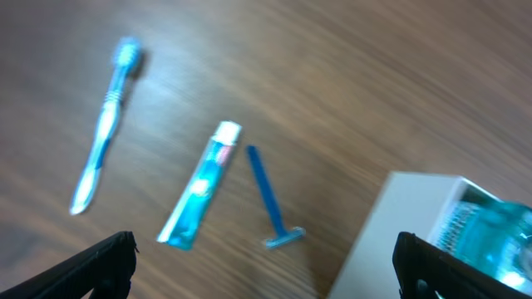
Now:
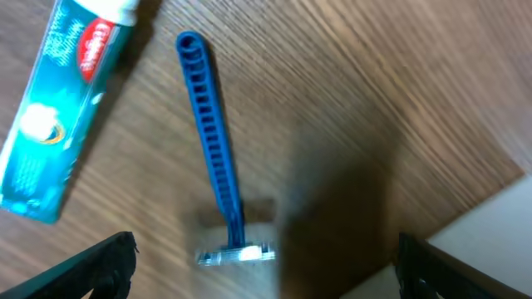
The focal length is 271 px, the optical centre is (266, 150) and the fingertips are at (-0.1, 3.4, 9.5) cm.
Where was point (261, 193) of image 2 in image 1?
[287, 208]
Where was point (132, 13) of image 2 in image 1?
[235, 142]
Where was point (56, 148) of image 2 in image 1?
[202, 198]
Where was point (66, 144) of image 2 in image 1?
[206, 197]
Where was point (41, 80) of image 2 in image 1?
[205, 168]
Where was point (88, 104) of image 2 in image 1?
[218, 177]
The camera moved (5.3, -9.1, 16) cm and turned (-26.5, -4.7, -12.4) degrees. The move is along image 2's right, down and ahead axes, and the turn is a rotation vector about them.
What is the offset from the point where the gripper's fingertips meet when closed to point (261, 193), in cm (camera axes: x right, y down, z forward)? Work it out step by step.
Same point in image 1: (287, 208)
Lens distortion: small
Corrected for the turn = (287, 208) rotated by (26.5, 4.7, 12.4) degrees = (311, 87)
Parallax in y = 87 − 193 = -106 px
Pixels from centre = 87 − 150 = -63 px
Depth = (focal length × move down − pixels from centre × move ahead) / parallax = (271 × (-9.1) − (-63) × 16) / (-106) = (-2466.1 − (-1008)) / (-106) = -1458.1 / (-106) = 13.8 cm
Right of the camera = (x − centre x) × depth / focal length = (261 − 266) × 13.8 / 271 = -0.3 cm
Down from the camera = (y − centre y) × depth / focal length = (193 − 150) × 13.8 / 271 = 2.2 cm
From the fingertips = (right, down, depth) − fingertips = (-0.3, 2.2, 13.8) − (-0.1, 3.4, 9.5) = (-0.2, -1.2, 4.3) cm
Would the fingertips close on that exact spot? no
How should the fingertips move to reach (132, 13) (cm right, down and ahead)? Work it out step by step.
Same point in image 1: (235, 142)
Lens distortion: small
Corrected for the turn = (235, 142) rotated by (26.5, 4.7, 12.4) degrees = (273, 1)
Parallax in x = 273 − 132 = 141 px
Pixels from centre = 273 − 266 = 7 px
Depth = (focal length × move right − pixels from centre × move ahead) / parallax = (271 × 5.3 − 7 × 16) / 141 = (1436.3 − 112) / 141 = 1324.3 / 141 = 9.4 cm
Right of the camera = (x − centre x) × depth / focal length = (132 − 266) × 9.4 / 271 = -4.6 cm
Down from the camera = (y − centre y) × depth / focal length = (13 − 150) × 9.4 / 271 = -4.8 cm
From the fingertips = (right, down, depth) − fingertips = (-4.6, -4.8, 9.4) − (-0.1, 3.4, 9.5) = (-4.5, -8.2, -0.1) cm
Would the fingertips close on that exact spot? no
